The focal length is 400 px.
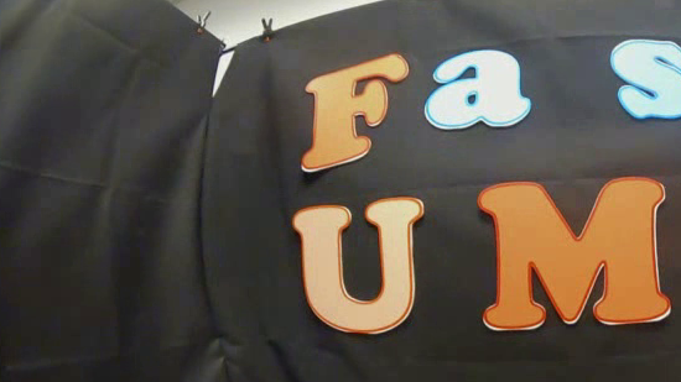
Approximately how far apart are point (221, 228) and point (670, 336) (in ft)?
3.561

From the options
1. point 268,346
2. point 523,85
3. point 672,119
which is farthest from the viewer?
point 268,346

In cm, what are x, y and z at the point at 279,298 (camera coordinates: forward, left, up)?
(93.3, 16.2, -28.4)

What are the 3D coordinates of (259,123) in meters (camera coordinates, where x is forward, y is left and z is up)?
(1.139, 0.248, 0.224)

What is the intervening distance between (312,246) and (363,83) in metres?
0.482

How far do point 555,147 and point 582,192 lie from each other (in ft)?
0.392

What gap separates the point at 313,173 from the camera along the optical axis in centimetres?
97.3

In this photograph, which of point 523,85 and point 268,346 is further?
point 268,346

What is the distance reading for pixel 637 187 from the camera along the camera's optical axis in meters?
0.576

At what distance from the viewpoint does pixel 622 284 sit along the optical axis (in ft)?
1.776

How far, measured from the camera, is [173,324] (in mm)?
844

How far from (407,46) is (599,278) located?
0.797 meters

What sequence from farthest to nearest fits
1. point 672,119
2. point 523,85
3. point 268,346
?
point 268,346, point 523,85, point 672,119

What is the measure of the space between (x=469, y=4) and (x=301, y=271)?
0.906 meters

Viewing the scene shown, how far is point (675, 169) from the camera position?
1.785ft

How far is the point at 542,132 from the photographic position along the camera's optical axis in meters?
0.710

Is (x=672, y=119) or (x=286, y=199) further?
(x=286, y=199)

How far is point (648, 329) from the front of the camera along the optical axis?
0.497 m

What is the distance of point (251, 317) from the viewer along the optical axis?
95.1 cm

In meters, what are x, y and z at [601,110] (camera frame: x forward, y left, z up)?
(0.661, -0.505, 0.206)

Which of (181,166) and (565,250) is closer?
(565,250)

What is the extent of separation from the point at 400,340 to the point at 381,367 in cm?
8.4

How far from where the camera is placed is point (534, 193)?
26.74 inches
